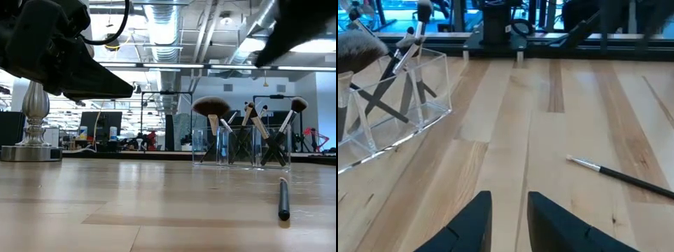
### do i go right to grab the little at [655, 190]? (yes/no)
yes

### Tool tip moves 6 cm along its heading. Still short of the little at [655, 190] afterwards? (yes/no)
yes

